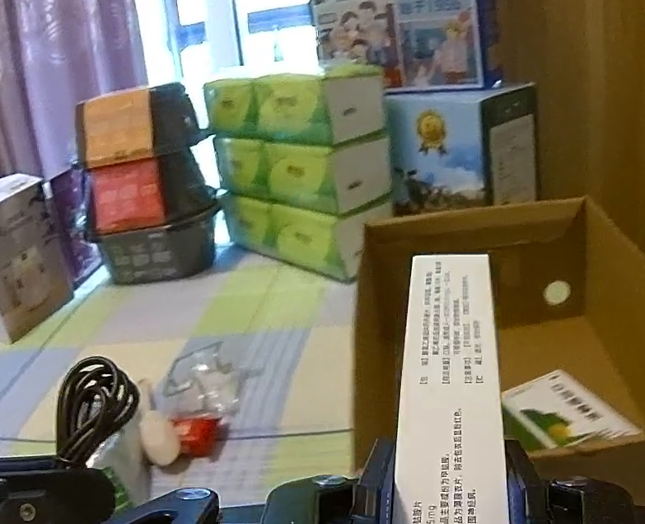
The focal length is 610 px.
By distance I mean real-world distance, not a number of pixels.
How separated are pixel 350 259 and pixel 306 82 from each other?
0.21 meters

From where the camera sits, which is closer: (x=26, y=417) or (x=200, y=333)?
(x=26, y=417)

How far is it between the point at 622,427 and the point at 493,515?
0.988 ft

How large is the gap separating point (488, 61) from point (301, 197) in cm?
28.0

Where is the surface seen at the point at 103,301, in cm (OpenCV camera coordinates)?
(-31.2, 5.0, 83.4)

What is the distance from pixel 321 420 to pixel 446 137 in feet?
1.20

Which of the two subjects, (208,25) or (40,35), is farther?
(208,25)

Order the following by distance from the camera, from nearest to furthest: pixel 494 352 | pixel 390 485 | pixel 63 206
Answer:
pixel 390 485
pixel 494 352
pixel 63 206

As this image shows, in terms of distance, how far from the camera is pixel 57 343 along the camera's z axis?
74.2 centimetres

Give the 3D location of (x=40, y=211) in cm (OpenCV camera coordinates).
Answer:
(-39.2, -7.3, 78.9)

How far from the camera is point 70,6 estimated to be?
5.218ft

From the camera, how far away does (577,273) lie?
567mm

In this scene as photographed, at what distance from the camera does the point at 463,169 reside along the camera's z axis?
27.74 inches

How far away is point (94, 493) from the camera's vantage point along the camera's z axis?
0.574 ft

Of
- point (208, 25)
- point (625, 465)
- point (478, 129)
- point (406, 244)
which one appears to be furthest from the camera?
point (208, 25)

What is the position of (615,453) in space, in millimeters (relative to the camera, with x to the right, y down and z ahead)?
(132, 88, 249)

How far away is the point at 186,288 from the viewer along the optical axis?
2.701ft

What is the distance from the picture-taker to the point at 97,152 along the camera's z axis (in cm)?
78.3

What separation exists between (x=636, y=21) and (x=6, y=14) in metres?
1.69

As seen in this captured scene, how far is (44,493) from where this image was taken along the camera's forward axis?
0.516 feet

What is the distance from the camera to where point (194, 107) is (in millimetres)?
818

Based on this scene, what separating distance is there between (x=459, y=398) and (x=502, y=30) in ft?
2.50

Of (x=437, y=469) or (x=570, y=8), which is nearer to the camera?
(x=437, y=469)
